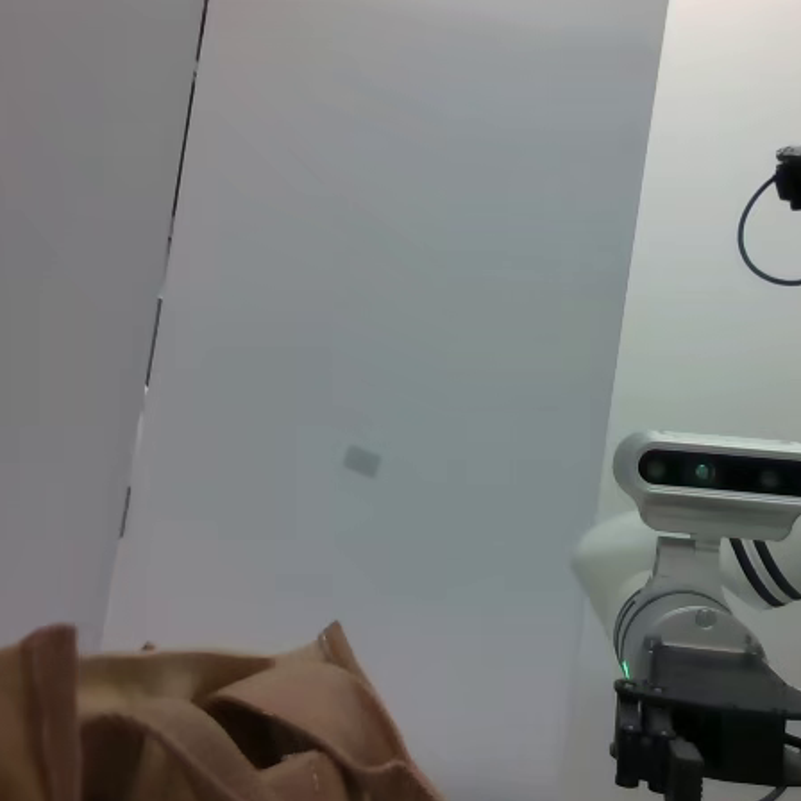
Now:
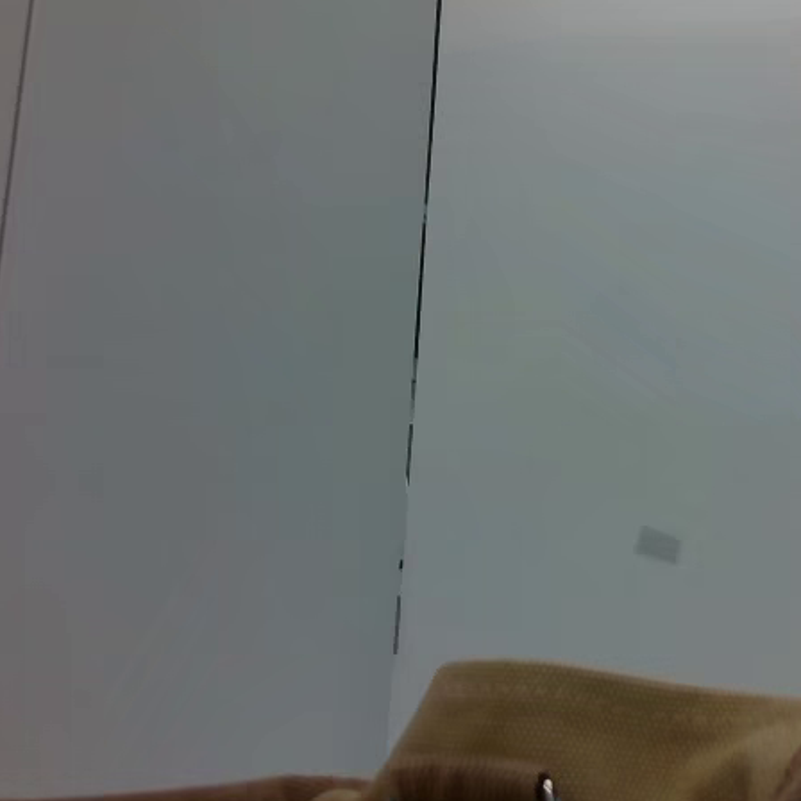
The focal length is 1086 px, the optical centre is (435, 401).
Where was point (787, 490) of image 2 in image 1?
[470, 426]
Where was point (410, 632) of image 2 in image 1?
[136, 519]
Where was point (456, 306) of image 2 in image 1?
[206, 229]
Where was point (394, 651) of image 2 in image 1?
[119, 536]
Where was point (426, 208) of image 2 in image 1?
[185, 131]
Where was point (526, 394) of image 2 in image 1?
[263, 318]
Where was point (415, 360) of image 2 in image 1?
[162, 274]
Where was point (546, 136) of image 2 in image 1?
[303, 84]
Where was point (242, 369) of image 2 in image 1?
out of view
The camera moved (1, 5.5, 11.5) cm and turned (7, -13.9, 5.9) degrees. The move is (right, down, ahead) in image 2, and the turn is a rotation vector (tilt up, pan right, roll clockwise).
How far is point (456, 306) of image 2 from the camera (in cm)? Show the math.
Match in image 1: (206, 229)
Lens distortion: small
With the camera's turn undone = (206, 229) rotated by (-7, 13.9, -5.9) degrees = (465, 376)
Shift in y = 376 − 306 = 70 px
Pixels from centre = 376 − 401 = -25 px
Depth = (focal length × move down − pixels from centre × move ahead) ÷ shift = (1086 × 5.5 − (-25) × 11.5) ÷ 70 = (5973 − (-287.5)) ÷ 70 = 6260.5 ÷ 70 = 89.4 cm
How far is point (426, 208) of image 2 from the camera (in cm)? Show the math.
Match in image 1: (185, 131)
Lens distortion: small
With the camera's turn undone = (185, 131) rotated by (-7, 13.9, -5.9) degrees = (437, 287)
Shift in y = 287 − 208 = 79 px
Pixels from centre = 287 − 401 = -114 px
Depth = (focal length × move down − pixels from centre × move ahead) ÷ shift = (1086 × 5.5 − (-114) × 11.5) ÷ 79 = (5973 − (-1311)) ÷ 79 = 7284 ÷ 79 = 92.2 cm
